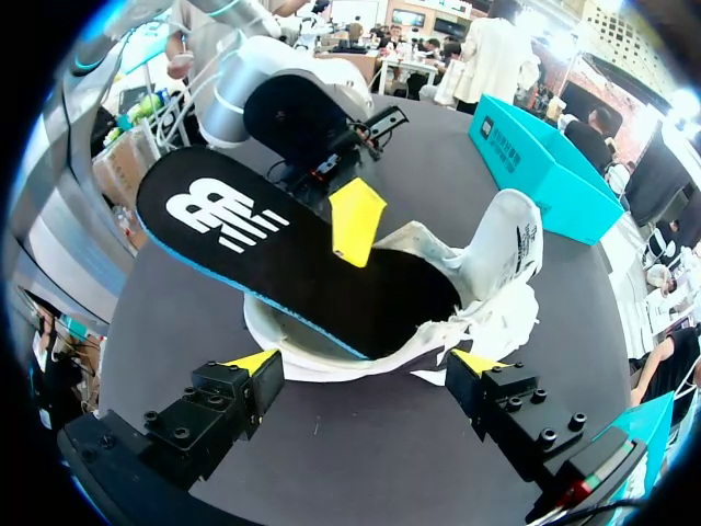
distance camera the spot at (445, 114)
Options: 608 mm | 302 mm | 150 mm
608 mm

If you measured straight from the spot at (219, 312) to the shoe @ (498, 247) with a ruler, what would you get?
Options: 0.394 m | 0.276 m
0.276 m

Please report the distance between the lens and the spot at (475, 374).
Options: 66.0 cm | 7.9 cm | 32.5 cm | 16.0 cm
7.9 cm

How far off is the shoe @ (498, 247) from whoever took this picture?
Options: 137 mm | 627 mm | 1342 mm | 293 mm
137 mm

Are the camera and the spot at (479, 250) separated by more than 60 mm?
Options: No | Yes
Yes

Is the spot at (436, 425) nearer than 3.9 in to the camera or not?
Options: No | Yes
No

